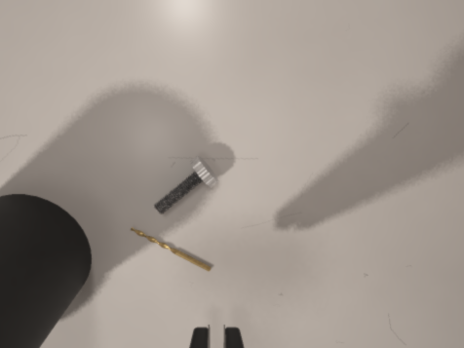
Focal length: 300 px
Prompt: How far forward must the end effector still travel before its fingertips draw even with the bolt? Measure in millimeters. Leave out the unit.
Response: 50

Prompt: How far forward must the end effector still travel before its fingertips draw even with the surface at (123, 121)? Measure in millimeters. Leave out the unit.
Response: 61

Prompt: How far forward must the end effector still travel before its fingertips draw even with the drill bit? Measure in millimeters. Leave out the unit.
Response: 61

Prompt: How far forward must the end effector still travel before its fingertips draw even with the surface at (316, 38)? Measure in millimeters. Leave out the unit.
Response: 62

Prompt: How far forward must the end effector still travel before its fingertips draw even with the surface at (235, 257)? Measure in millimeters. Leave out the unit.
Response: 64

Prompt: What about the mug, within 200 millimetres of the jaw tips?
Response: yep

